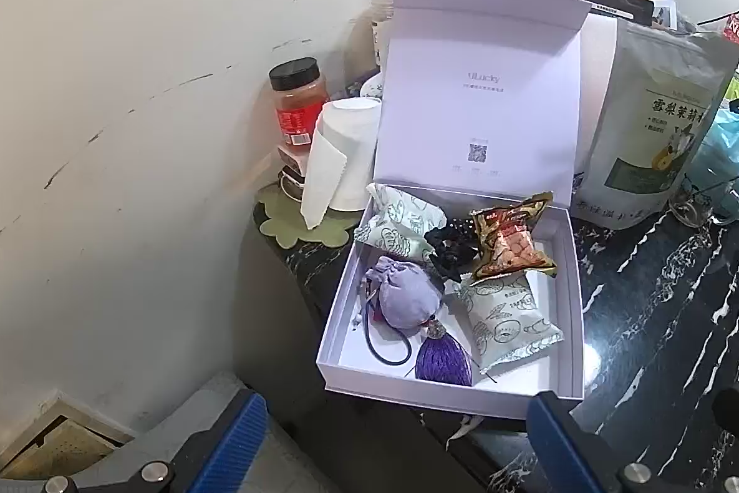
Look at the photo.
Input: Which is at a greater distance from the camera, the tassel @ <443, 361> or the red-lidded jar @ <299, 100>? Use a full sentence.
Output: Out of the tassel @ <443, 361> and the red-lidded jar @ <299, 100>, the one further from the camera is the red-lidded jar.
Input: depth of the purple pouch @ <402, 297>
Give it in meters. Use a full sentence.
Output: The estimated depth of the purple pouch @ <402, 297> from the camera is 0.384 m.
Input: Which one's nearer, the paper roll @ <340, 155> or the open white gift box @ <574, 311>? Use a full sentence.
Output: In this photo, of the paper roll @ <340, 155> and the open white gift box @ <574, 311>, the one closer to the camera is the open white gift box.
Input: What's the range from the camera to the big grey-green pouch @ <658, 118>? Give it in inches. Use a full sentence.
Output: From where the picture was taken, the big grey-green pouch @ <658, 118> is about 12.9 in away.
